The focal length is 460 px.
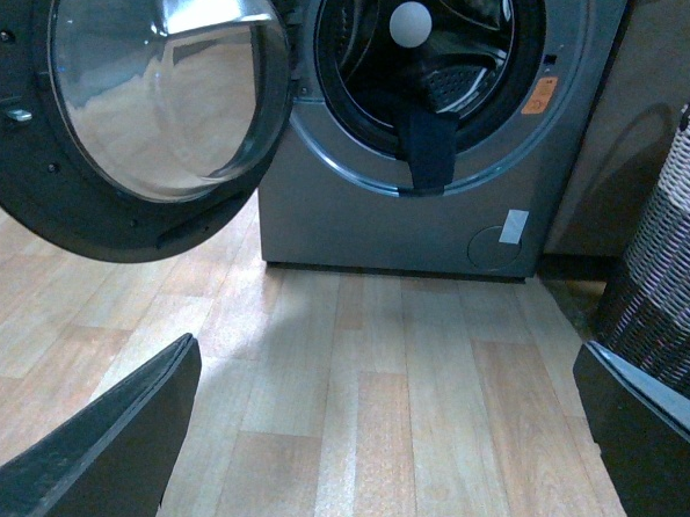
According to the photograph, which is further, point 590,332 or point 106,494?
point 590,332

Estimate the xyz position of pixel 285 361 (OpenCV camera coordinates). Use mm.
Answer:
(-107, 186, 832)

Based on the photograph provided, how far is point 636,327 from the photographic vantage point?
838mm

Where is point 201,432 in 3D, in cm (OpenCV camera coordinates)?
(-21.9, 26.5, 69.3)

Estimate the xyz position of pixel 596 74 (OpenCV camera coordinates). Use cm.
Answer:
(44.5, -32.5, 82.4)

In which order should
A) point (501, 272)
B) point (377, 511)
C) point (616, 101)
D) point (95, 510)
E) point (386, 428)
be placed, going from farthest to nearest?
point (501, 272)
point (616, 101)
point (386, 428)
point (377, 511)
point (95, 510)

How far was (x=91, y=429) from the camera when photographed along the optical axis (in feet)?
0.229

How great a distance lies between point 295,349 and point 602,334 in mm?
618

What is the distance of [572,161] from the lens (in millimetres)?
932

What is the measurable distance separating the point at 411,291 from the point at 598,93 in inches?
20.63

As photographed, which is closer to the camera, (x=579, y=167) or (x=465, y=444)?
(x=465, y=444)

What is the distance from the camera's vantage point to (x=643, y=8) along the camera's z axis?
77.1cm

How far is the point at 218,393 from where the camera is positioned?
2.489 feet

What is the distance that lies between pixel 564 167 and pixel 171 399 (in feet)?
3.248

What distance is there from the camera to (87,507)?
2.50 inches

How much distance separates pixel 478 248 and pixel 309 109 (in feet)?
1.589

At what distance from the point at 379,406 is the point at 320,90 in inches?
22.33

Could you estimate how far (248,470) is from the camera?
2.126 ft

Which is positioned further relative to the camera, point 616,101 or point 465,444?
point 616,101

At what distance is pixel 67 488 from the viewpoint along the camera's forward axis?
0.195 ft

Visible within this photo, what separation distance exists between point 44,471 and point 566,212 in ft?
3.592

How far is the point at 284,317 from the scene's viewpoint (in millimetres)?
923

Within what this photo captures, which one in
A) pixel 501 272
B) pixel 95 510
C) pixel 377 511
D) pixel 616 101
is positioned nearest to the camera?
pixel 95 510
